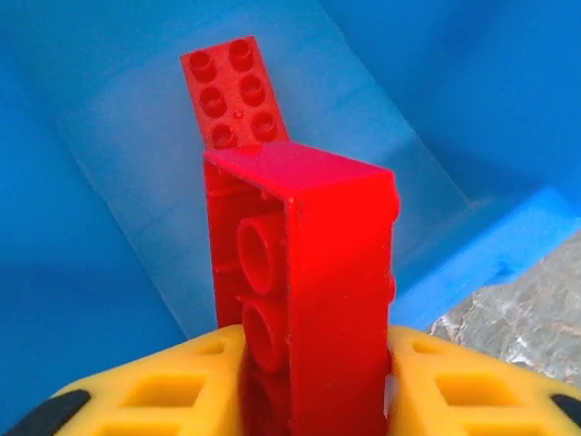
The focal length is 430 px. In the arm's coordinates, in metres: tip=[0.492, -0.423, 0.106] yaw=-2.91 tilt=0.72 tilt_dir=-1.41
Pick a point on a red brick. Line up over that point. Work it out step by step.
Red brick: pixel (301, 252)
Where the gripper would land: (317, 346)
Offset right in the image ≈ -0.004 m
Offset up in the image ≈ 0.016 m
Image right, in the arm's axes = (cos(yaw), sin(yaw)) = (cos(-2.91), sin(-2.91)) = (-0.973, -0.230)
Image up, in the arm's axes = (-sin(yaw), cos(yaw)) = (0.230, -0.973)
Move = offset right × image right + offset up × image up = -0.004 × (-0.973, -0.230) + 0.016 × (0.230, -0.973) = (0.008, -0.015) m
Target = tip + move = (0.492, -0.423) + (0.008, -0.015) = (0.500, -0.438) m
Distance to move = √(0.008² + (-0.015)²) = 0.017 m
Lined up already (within 0.02 m)? 0.017 < 0.02, so yes
